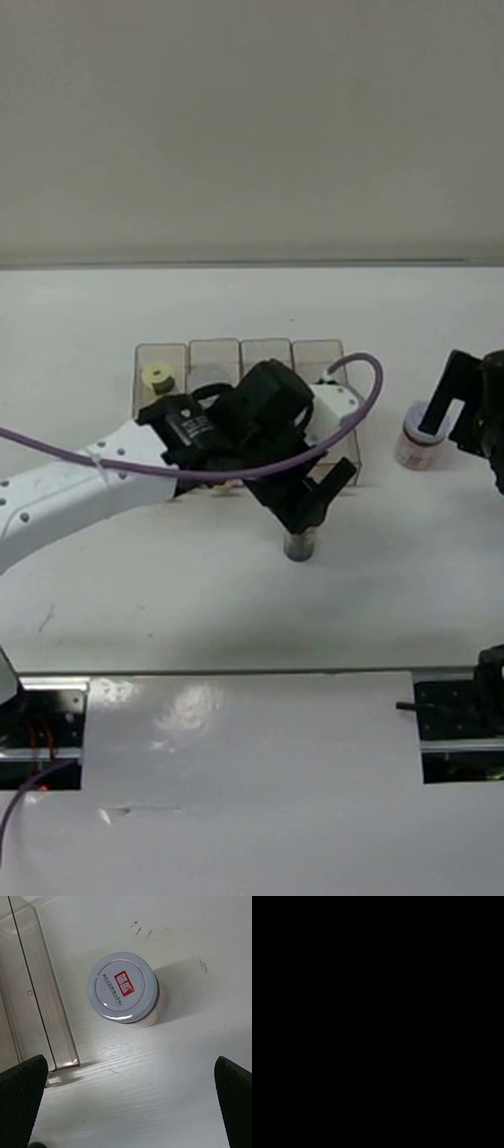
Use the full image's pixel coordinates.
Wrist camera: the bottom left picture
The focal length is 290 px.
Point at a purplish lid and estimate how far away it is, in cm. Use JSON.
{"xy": [121, 988], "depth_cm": 24.8}
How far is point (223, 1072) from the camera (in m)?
0.132
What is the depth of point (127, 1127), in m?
0.336
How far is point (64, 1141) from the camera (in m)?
0.352
